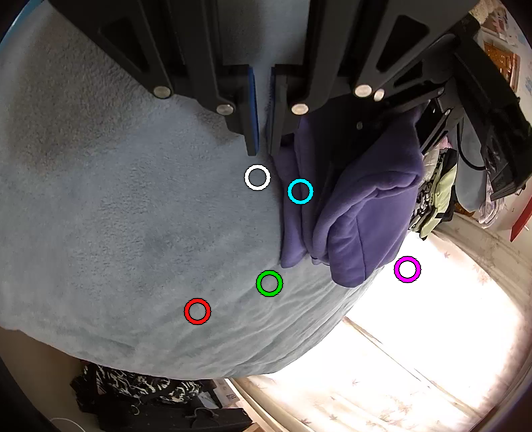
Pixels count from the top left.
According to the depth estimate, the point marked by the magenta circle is 122.1 centimeters from the camera.
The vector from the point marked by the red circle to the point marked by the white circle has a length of 17.7 centimeters.
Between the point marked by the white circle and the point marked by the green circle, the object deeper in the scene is the point marked by the green circle.
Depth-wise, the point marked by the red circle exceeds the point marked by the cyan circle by 3.5 centimeters.
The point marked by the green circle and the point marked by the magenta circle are 141.0 centimeters apart.
